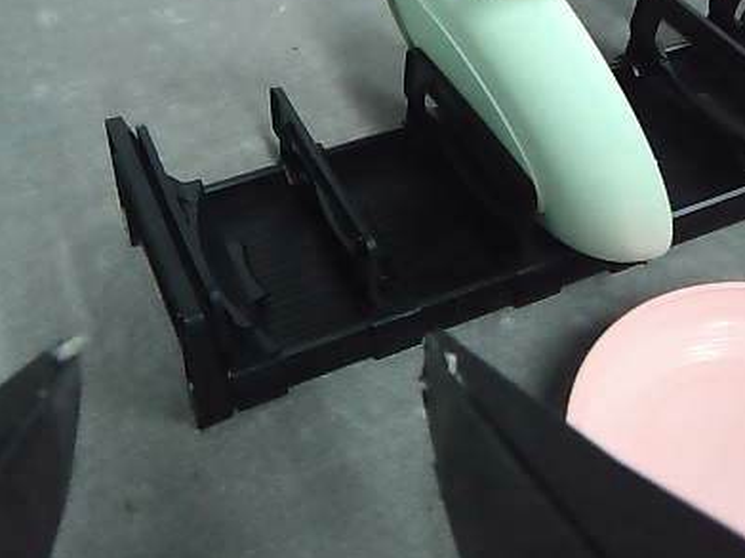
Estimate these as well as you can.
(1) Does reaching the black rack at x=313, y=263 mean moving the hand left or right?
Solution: Right, judging by the image.
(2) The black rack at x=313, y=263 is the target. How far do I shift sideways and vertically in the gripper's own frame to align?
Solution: The alignment correction needed for the black rack at x=313, y=263 in the gripper frame is 2.8 cm to the right and 12.5 cm down.
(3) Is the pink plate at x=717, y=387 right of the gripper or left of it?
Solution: Looks like right.
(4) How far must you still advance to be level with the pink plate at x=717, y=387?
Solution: Around 20.5 cm to go.
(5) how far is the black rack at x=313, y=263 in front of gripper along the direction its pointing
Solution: Something like 27.0 cm.
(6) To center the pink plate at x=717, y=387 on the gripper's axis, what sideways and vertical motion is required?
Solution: Go 19.5 cm to the right and 15.0 cm down.
